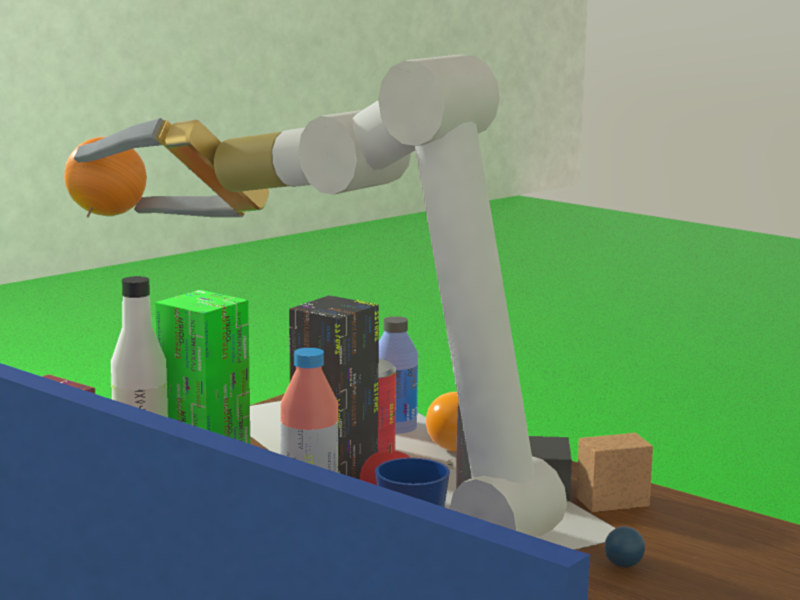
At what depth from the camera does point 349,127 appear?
117.9 cm

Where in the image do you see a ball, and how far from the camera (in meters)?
(624, 546), 1.428 meters

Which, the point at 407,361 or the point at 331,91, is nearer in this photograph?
the point at 407,361

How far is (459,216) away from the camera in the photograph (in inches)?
43.90

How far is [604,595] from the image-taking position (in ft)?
4.557

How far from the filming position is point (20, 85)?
16.798 feet

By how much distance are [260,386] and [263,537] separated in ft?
10.737

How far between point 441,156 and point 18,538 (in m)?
0.415

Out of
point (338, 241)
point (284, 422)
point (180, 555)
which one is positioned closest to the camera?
point (180, 555)

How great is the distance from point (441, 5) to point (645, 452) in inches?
198.02

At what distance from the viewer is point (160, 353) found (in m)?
1.617

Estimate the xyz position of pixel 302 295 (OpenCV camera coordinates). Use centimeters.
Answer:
(-33.8, -1.6, 511.6)

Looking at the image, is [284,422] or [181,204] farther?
[284,422]

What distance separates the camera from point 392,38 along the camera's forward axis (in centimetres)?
624.4

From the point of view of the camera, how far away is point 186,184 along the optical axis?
5.674 m

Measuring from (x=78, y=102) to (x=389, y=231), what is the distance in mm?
1469

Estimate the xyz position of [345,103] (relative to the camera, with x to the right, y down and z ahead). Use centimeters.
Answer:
(-22.7, -81.7, 613.8)

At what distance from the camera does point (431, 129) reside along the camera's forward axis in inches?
43.16
